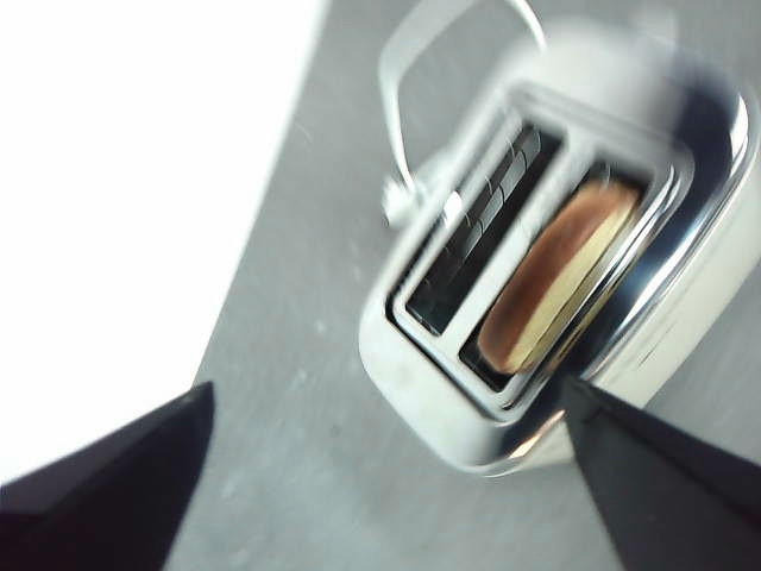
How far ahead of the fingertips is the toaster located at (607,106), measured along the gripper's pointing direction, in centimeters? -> 18
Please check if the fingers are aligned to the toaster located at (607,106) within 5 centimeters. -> no
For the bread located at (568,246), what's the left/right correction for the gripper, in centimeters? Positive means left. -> -8
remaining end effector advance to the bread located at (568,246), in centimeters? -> 13
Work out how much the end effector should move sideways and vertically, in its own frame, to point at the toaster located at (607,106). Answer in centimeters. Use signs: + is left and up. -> -11, 6
